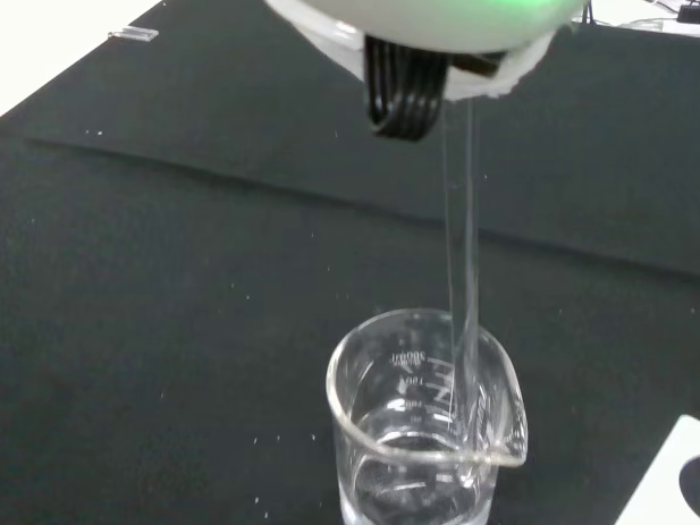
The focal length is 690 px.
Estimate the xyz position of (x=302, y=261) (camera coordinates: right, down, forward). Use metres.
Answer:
(-0.030, -0.001, 0.434)

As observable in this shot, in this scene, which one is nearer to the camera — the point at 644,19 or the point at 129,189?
the point at 129,189

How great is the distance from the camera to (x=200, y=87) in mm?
593

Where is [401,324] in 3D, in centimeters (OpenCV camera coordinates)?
(2.0, 2.5, 27.1)

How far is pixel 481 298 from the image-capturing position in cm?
40.4

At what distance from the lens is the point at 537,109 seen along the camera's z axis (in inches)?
21.70

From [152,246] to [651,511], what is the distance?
33.0cm

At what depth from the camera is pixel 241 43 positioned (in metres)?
0.650

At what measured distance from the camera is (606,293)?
0.405 metres

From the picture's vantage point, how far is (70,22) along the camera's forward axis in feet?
2.293

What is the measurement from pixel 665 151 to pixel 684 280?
135mm

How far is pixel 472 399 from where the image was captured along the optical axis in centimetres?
28.1

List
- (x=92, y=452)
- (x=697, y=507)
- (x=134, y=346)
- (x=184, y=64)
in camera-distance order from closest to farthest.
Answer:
1. (x=697, y=507)
2. (x=92, y=452)
3. (x=134, y=346)
4. (x=184, y=64)

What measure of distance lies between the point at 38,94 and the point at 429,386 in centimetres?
46.7

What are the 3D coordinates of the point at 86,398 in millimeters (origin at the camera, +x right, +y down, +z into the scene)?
(-137, 71, 364)

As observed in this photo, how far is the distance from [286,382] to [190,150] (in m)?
0.235

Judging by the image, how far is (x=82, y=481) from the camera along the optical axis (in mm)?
329

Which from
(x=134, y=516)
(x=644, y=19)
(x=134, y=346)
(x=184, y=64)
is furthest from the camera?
(x=644, y=19)

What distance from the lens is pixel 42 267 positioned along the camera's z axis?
0.438 metres

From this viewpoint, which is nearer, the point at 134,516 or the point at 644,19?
the point at 134,516

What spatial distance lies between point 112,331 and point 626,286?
0.298 metres

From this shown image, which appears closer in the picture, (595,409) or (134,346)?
(595,409)

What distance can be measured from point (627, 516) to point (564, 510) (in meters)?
0.091
